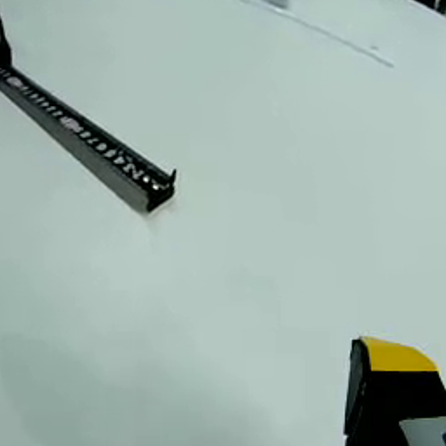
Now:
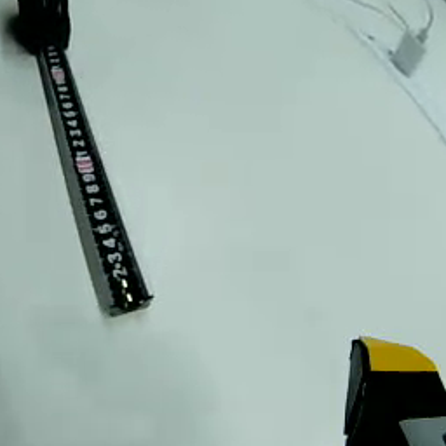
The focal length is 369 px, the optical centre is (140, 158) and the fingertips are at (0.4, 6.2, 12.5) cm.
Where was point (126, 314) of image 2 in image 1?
[160, 205]
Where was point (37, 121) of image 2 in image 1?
[12, 117]
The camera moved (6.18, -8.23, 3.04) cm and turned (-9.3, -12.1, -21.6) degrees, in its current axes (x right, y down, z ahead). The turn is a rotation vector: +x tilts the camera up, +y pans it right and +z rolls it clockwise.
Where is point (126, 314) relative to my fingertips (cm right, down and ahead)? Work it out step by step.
In image 1: (160, 205)
Lens distortion: large, but it mostly cancels out here
Without the rotation = (160, 205) rotated by (9.3, 12.1, 21.6) degrees = (230, 166)
Disparity in y = 166 - 314 = -148 px
Pixels from centre = 166 - 158 = 8 px
Depth = (focal length × move down - pixels from centre × move ahead) / disparity = (369 × (-8.23) - 8 × 3.04) / (-148) = (-3036.87 - 24.32) / (-148) = -3061.19 / (-148) = 20.7 cm
Right of the camera ≈ -0.8 cm
Down from the camera ≈ 9.3 cm
Offset = (right, down, depth) - fingertips = (-0.8, 9.3, 20.7) - (0.4, 6.2, 12.5) = (-1.2, 3.1, 8.2) cm
Is that point where the fingertips would close? no
